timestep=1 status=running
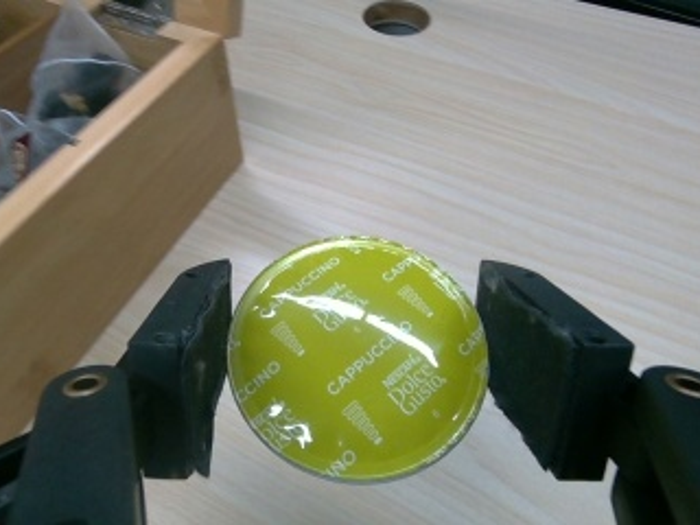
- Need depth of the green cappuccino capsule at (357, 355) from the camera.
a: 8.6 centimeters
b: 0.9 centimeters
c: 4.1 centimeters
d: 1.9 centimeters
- a
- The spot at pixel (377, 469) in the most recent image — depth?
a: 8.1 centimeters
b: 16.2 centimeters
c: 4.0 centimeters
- a
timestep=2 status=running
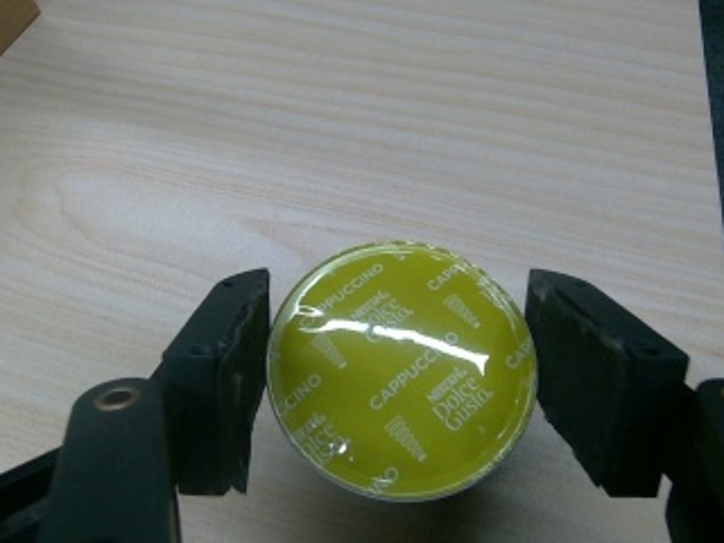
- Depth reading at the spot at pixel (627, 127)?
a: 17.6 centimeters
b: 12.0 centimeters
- a
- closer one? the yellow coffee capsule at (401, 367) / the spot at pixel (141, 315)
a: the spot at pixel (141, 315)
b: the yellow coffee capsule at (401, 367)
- b
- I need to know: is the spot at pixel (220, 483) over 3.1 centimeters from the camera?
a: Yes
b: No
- a
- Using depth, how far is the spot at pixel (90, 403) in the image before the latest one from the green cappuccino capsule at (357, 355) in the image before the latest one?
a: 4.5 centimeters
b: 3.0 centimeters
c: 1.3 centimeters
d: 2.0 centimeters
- a
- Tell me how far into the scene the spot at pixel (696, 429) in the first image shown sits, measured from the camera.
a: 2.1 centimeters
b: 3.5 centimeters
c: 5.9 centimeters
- c
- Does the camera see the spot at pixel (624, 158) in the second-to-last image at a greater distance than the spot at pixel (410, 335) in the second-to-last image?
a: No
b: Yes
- b
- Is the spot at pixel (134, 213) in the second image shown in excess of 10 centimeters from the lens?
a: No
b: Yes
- b
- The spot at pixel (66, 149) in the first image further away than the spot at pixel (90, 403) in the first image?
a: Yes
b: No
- a
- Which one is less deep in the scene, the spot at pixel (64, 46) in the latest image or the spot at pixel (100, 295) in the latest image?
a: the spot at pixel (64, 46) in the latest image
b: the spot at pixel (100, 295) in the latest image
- b
